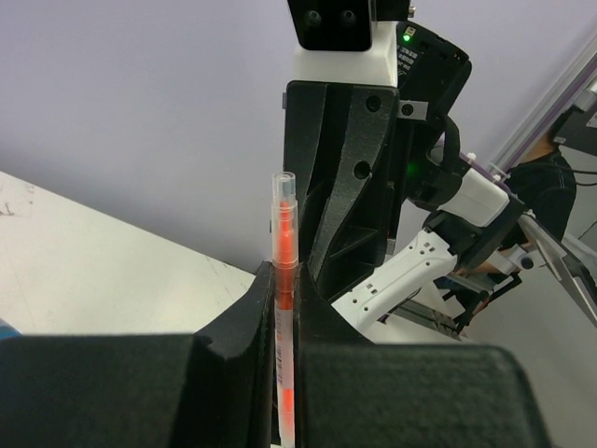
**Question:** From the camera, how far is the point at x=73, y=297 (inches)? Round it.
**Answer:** Approximately 20 inches.

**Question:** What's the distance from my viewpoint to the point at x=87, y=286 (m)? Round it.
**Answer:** 0.52 meters or so.

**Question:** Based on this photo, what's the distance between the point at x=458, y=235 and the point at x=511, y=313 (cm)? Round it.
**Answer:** About 197 centimeters.

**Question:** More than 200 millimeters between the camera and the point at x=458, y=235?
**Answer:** yep

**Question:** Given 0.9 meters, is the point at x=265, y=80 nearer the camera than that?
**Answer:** yep

